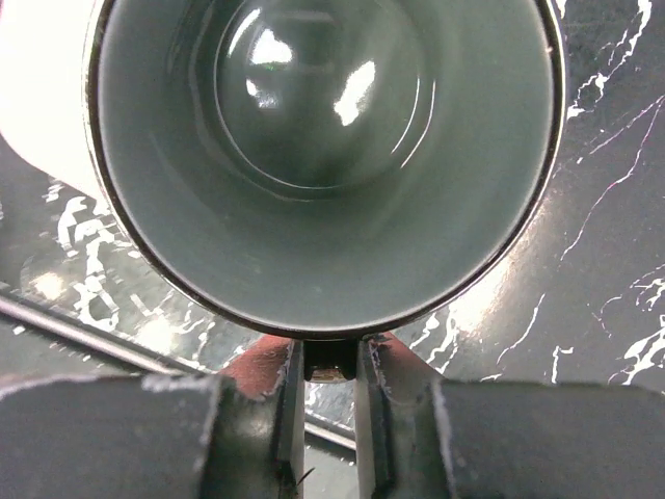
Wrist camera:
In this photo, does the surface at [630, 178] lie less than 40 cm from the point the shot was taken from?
Yes.

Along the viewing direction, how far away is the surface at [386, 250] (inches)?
Roughly 4.4 in.

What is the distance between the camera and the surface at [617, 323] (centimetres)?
Roughly 24.3 cm.

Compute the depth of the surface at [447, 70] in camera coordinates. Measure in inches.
Roughly 4.8 in.

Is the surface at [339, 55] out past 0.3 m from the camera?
No.

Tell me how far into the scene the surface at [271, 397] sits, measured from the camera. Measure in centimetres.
Roughly 6.4 cm.

